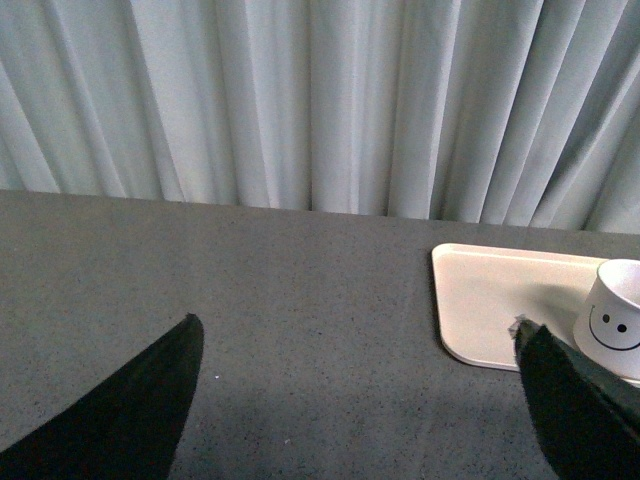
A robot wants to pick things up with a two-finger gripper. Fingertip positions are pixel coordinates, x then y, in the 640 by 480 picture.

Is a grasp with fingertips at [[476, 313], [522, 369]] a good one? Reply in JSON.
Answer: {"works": false, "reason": "misses"}

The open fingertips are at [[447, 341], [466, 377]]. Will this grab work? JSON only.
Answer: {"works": false, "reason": "finger_hits_object"}

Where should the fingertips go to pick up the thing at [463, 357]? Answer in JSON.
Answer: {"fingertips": [[443, 371], [468, 346]]}

